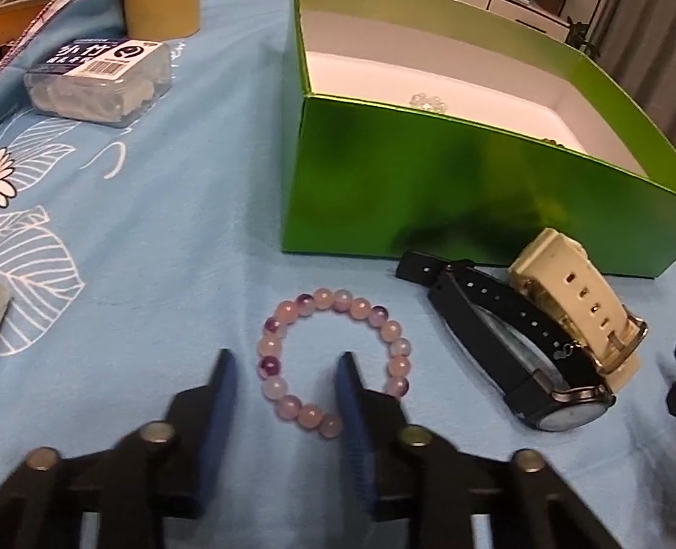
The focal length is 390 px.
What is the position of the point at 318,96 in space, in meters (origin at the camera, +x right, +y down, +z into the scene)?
(-0.004, -0.050, 0.100)

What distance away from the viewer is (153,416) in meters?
0.109

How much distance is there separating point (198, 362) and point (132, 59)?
0.178 meters

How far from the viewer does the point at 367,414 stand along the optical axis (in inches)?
3.65

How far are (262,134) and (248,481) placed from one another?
0.169m

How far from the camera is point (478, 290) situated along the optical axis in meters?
0.153

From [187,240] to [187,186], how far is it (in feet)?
0.108

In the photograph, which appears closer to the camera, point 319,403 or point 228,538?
point 228,538

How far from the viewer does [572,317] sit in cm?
11.5

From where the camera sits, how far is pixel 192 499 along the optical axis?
0.203 ft

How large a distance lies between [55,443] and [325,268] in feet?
0.403

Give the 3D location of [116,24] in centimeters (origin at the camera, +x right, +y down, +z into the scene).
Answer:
(-17.7, -21.1, 23.2)

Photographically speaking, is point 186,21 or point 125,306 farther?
point 186,21

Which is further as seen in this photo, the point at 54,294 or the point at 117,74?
the point at 117,74

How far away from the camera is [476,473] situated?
0.244 feet

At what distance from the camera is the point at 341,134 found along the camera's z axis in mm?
111

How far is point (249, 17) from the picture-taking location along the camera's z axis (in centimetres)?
30.2

